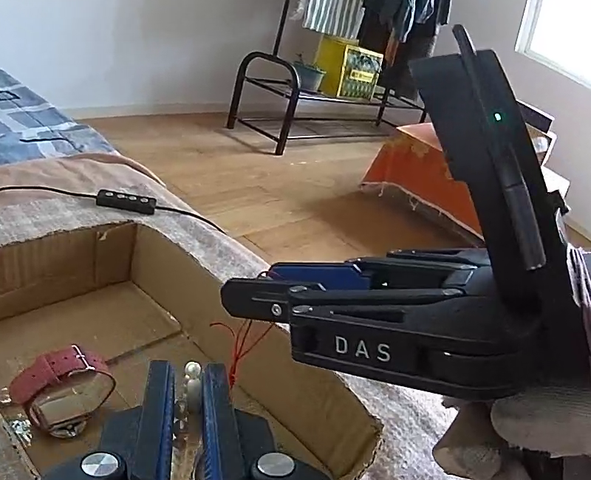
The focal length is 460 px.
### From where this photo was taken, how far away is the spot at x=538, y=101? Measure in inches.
107.7 in.

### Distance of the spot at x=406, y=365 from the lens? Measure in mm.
132 mm.

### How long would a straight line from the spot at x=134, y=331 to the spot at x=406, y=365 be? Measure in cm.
24.9 cm.

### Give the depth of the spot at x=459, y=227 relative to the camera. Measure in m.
1.583 m.

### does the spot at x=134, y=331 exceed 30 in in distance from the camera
No.

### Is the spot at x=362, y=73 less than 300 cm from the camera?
Yes.

